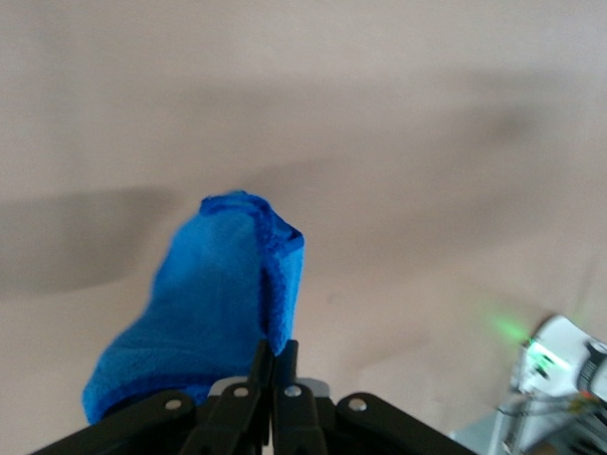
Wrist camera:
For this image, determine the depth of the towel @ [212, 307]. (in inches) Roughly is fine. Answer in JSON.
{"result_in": 7}
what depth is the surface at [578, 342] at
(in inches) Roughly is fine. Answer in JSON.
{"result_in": 37}
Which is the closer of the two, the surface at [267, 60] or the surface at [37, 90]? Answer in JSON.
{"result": "surface at [37, 90]"}
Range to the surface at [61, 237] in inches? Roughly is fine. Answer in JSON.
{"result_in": 17}
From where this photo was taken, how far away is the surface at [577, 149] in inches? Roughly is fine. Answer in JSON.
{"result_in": 32}
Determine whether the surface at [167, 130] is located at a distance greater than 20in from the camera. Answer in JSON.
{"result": false}
